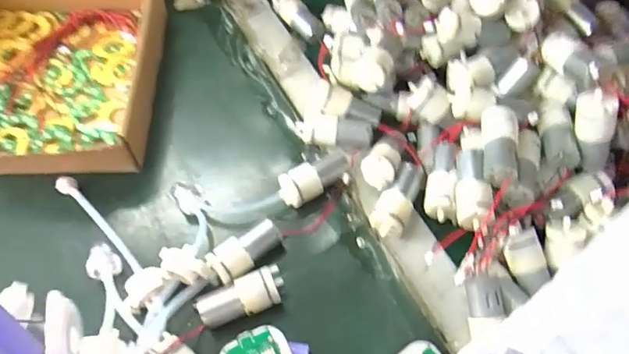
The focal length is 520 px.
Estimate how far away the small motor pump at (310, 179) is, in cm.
44.6
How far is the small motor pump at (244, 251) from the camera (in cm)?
41.1
